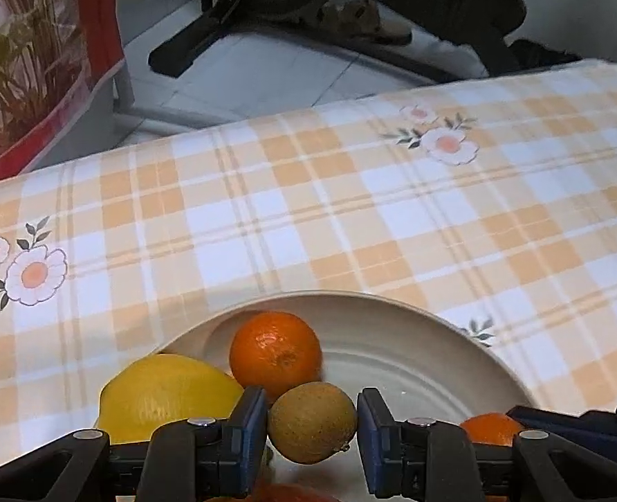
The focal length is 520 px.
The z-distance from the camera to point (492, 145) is 335 millimetres.
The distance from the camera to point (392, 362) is 228 millimetres.
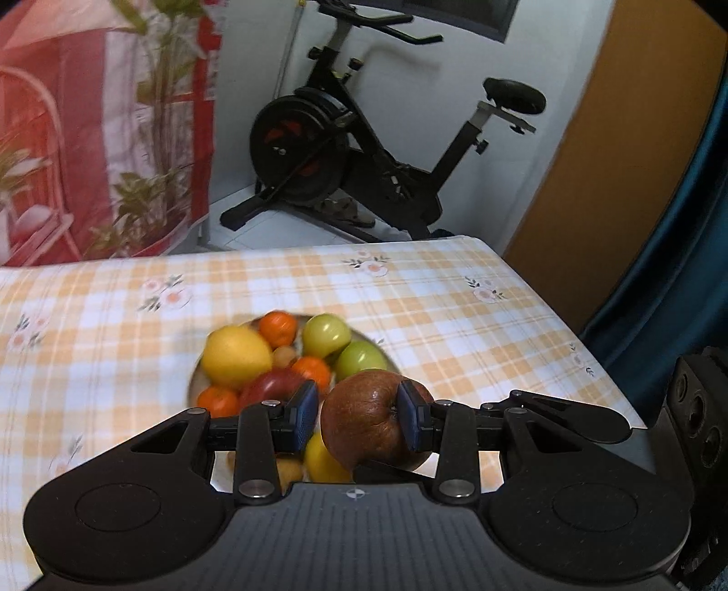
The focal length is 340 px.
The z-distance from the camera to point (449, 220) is 1441 millimetres.
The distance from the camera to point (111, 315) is 310 millimetres.
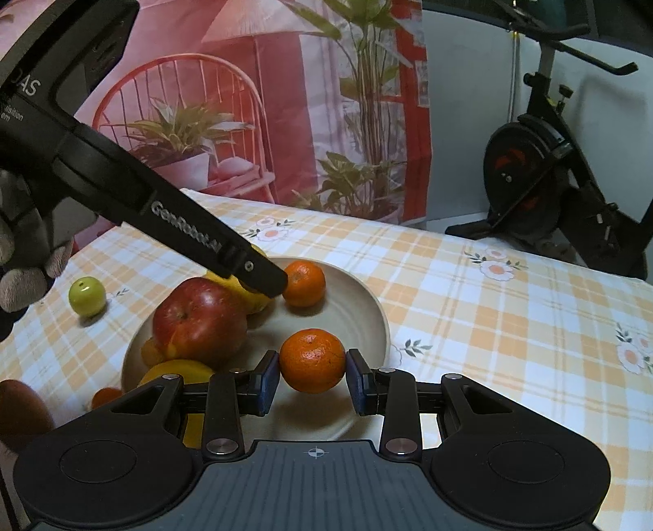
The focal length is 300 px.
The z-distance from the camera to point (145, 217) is 86 millimetres.
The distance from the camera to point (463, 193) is 1286 millimetres.
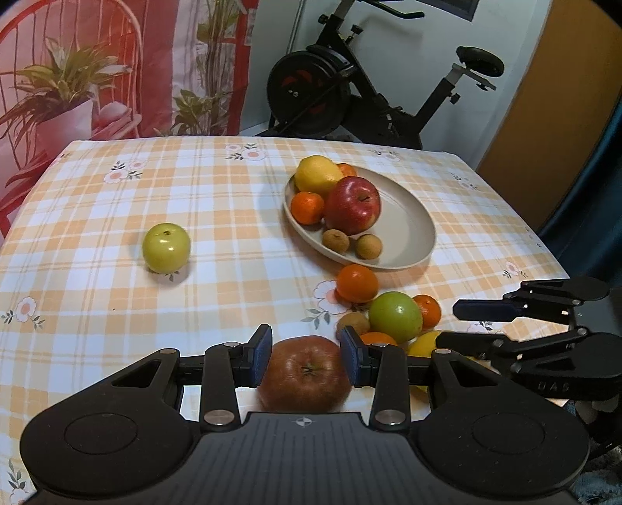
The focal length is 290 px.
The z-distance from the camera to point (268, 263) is 291 millimetres.
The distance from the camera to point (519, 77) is 875 millimetres.
